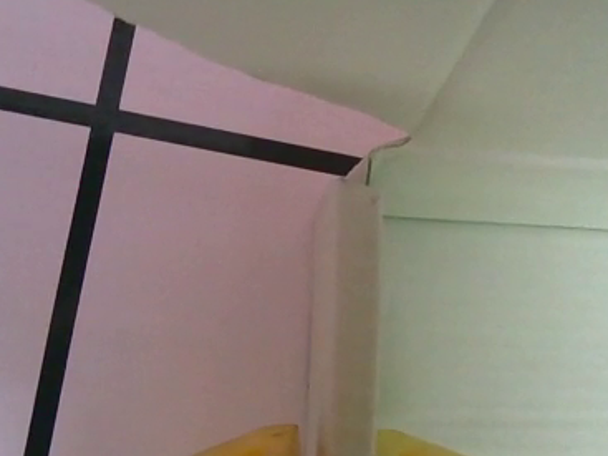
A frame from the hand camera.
In camera coordinates, point [5, 373] has a depth of 4.3 inches.
For the paper box at [348, 368] versus point [343, 156], the deeper object is point [343, 156].
The camera sees point [194, 146] at a depth of 4.5 inches.
The depth of point [106, 292] is 4.4 inches.
Between point [252, 90] and the paper box at [348, 368], the distance is 2.3 inches.
